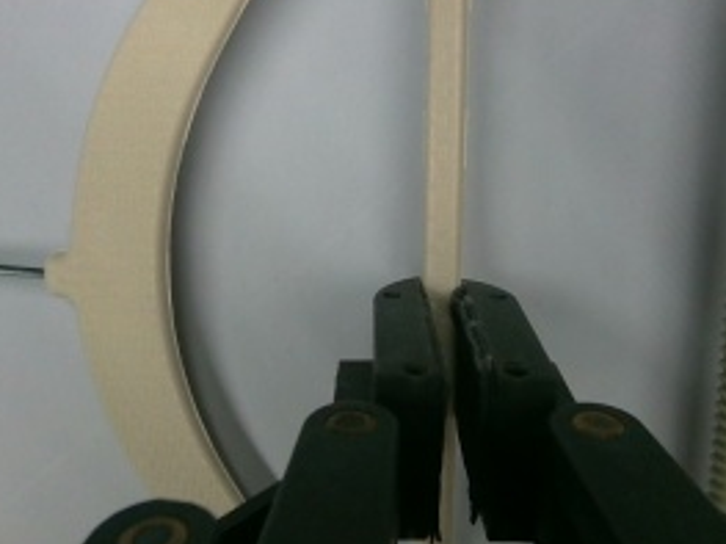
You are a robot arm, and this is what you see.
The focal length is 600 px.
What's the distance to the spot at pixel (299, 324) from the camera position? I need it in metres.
0.116 metres.
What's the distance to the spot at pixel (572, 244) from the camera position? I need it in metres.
0.108 metres.
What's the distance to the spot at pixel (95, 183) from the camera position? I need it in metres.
0.096 metres.
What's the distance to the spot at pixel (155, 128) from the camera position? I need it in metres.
0.094 metres.
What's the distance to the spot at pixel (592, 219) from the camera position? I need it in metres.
0.107 metres.
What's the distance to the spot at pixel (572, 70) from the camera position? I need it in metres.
0.104 metres.
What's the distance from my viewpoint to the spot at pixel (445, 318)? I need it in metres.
0.091 metres.
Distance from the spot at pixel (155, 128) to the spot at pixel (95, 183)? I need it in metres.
0.014 metres.
